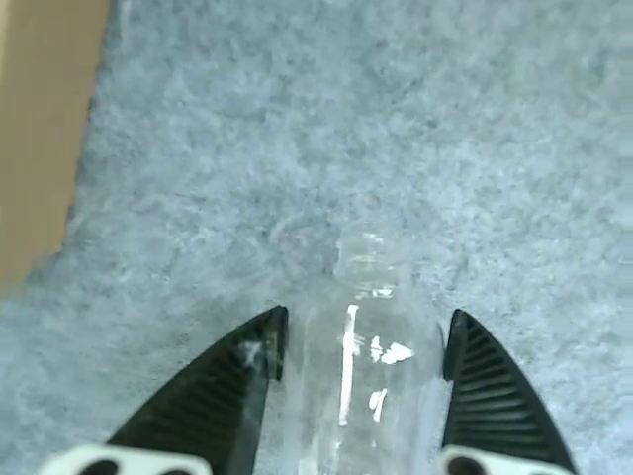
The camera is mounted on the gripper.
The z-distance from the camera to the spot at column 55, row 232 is 11.9 cm.
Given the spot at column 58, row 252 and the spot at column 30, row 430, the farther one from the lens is the spot at column 30, row 430.
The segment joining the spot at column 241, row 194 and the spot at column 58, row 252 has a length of 5.7 cm.
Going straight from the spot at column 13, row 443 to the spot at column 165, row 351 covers 7.3 cm.
